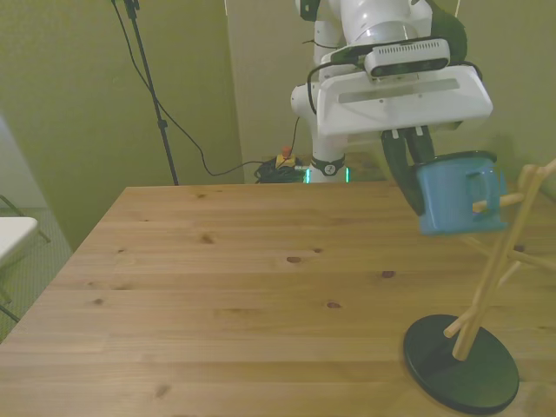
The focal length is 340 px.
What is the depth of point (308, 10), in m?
0.801
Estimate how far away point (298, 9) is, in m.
0.821
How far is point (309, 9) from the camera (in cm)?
79.6
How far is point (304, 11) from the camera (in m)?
0.807
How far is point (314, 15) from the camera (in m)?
0.811
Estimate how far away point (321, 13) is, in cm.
80.8
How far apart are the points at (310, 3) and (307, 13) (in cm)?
2.6
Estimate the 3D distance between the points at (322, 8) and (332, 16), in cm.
3.2
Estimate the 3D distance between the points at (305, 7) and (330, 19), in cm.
7.1
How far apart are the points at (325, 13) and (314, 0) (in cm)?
4.7
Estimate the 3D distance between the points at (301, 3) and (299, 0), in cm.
0.9
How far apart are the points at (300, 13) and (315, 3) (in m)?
0.057
